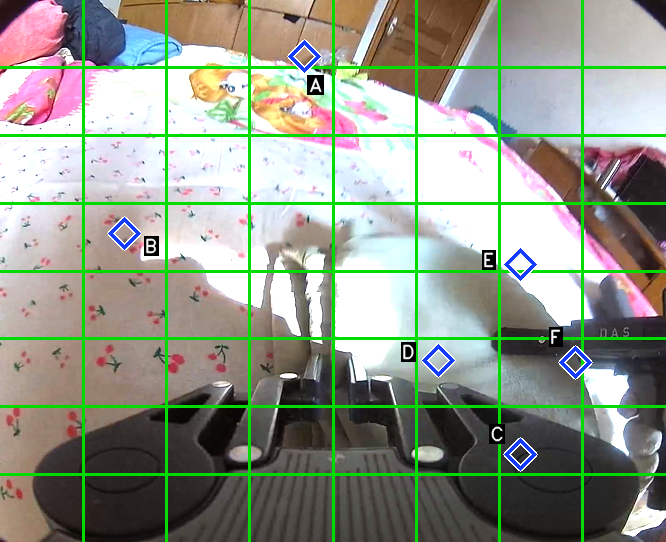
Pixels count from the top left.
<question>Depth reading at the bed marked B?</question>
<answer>Roughly 0.185 metres.</answer>
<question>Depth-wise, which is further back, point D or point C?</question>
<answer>Point D lies farther out.</answer>
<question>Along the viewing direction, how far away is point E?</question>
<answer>0.390 metres.</answer>
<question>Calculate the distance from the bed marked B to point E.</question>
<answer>Looks like 0.468 metres.</answer>
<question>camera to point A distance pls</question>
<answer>Roughly 1.637 metres from the viewpoint.</answer>
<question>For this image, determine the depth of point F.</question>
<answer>It's 0.160 metres away.</answer>
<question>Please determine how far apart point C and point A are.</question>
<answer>Best guess: 2.259 metres.</answer>
